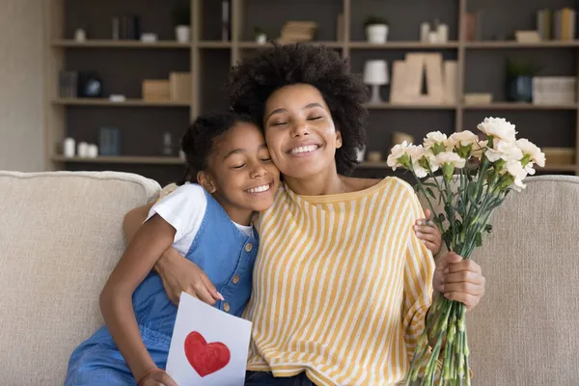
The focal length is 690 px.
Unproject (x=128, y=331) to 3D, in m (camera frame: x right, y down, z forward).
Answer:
(-0.34, 0.29, 1.46)

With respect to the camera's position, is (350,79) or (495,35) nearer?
(350,79)

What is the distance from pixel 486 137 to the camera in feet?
4.08

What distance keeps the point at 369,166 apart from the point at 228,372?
3.79 metres

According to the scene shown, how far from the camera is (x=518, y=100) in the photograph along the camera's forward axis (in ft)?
16.2

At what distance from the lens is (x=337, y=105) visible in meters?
1.72

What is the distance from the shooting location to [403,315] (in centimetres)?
155

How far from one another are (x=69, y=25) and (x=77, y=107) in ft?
2.14

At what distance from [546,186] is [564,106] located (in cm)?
351

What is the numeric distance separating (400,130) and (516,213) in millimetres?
3765

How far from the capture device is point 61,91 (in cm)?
531

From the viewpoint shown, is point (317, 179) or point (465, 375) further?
point (317, 179)

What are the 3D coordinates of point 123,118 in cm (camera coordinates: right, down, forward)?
(-133, -60, 554)

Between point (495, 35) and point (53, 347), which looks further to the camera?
point (495, 35)

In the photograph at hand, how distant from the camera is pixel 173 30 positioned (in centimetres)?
543

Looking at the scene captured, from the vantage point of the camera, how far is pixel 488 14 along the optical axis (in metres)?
5.16

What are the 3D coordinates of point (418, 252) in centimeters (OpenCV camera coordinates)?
(28, 13, 151)

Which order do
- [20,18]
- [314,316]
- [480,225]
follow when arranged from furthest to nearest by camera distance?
[20,18] → [314,316] → [480,225]

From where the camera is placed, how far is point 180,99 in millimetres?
5164

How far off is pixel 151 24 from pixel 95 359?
4.33 m

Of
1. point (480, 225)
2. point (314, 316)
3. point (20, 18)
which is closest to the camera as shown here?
point (480, 225)

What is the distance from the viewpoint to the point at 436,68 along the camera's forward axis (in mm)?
4977

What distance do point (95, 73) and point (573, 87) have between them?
11.7 feet
